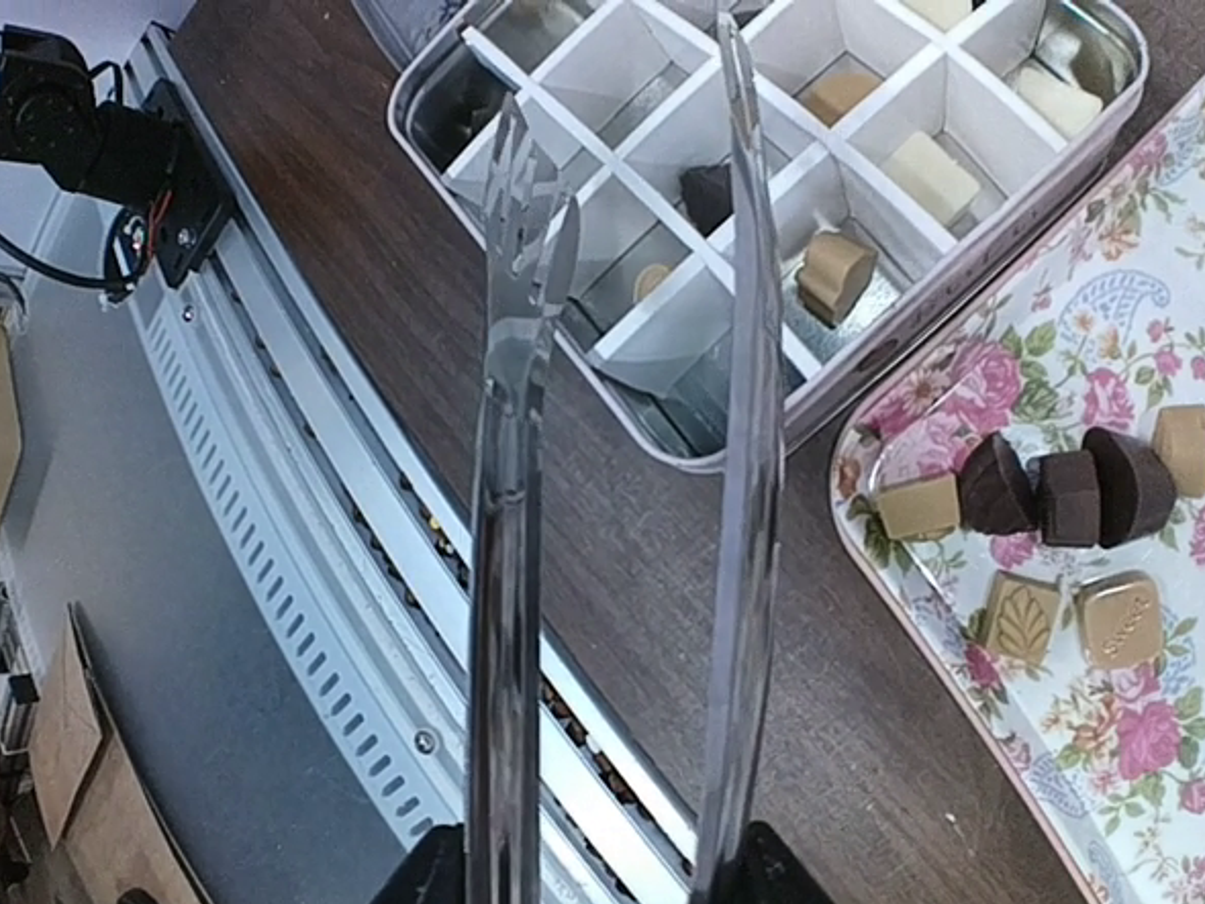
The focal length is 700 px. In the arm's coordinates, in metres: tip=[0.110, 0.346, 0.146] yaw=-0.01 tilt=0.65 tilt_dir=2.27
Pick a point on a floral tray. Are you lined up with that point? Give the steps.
Floral tray: pixel (1105, 327)
Where the gripper would land if lowered vertically: (782, 674)
Offset right in the picture ≈ 0.108 m
Offset up in the picture ≈ 0.102 m
Picture right, in the arm's axes = (cos(yaw), sin(yaw)) = (cos(-0.01), sin(-0.01)) = (1.000, -0.010)
Picture up, in the arm's axes = (-sin(yaw), cos(yaw)) = (0.010, 1.000)
Move = offset right * picture right + offset up * picture up = 0.108 * (1.000, -0.010) + 0.102 * (0.010, 1.000) = (0.109, 0.101) m
Goal = tip + move = (0.110, 0.346) + (0.109, 0.101) = (0.219, 0.447) m
Length of the move = sqrt(0.109^2 + 0.101^2) = 0.149 m
Lined up (within 0.02 m)? 0.149 >= 0.02, so no
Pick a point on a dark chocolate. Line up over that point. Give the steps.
Dark chocolate: pixel (1071, 488)
Where the gripper would land if lowered vertically: (782, 674)
Offset right in the picture ≈ 0.086 m
Offset up in the picture ≈ 0.055 m
Picture right, in the arm's axes = (cos(yaw), sin(yaw)) = (cos(-0.01), sin(-0.01)) = (1.000, -0.010)
Picture up, in the arm's axes = (-sin(yaw), cos(yaw)) = (0.010, 1.000)
Move = offset right * picture right + offset up * picture up = 0.086 * (1.000, -0.010) + 0.055 * (0.010, 1.000) = (0.087, 0.054) m
Goal = tip + move = (0.110, 0.346) + (0.087, 0.054) = (0.197, 0.400) m
Length of the move = sqrt(0.087^2 + 0.054^2) = 0.102 m
Lined up before moving (within 0.02 m)? 0.102 >= 0.02, so no
